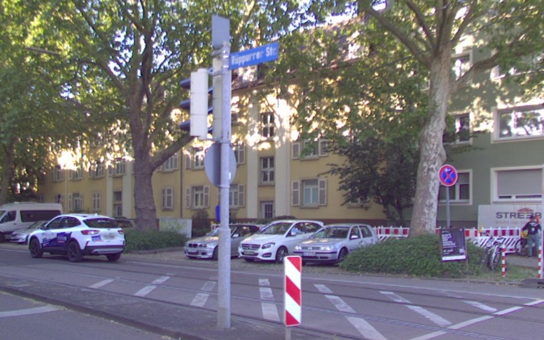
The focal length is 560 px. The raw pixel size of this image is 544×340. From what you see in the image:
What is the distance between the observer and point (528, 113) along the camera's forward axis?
30.2 m

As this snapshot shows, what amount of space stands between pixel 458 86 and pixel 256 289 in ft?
35.9

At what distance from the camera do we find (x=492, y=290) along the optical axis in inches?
536

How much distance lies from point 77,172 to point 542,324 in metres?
49.6

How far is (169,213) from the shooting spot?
4358 cm

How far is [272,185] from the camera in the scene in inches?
1468

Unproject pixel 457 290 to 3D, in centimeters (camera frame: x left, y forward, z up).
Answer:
(-427, 1341, -274)

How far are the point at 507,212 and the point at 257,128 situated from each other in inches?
670

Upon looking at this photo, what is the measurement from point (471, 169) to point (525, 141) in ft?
8.88

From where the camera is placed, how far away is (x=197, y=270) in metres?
18.6

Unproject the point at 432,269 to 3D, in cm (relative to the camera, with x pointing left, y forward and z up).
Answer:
(-442, 1603, -273)

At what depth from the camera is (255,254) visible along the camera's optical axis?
2039cm

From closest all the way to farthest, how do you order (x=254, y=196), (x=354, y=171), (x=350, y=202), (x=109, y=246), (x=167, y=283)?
1. (x=167, y=283)
2. (x=109, y=246)
3. (x=354, y=171)
4. (x=350, y=202)
5. (x=254, y=196)

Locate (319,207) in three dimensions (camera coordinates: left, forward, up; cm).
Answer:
(-280, 3478, -229)

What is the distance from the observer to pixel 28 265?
63.9 ft

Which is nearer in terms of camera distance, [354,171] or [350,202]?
[354,171]

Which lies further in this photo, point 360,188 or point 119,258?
point 360,188

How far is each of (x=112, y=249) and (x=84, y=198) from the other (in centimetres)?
3590

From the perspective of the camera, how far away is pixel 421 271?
16.3 metres

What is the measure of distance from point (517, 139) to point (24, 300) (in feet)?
79.0

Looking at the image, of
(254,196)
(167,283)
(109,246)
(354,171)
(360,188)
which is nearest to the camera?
(167,283)

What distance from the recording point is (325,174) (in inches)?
1366

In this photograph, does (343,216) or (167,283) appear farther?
(343,216)
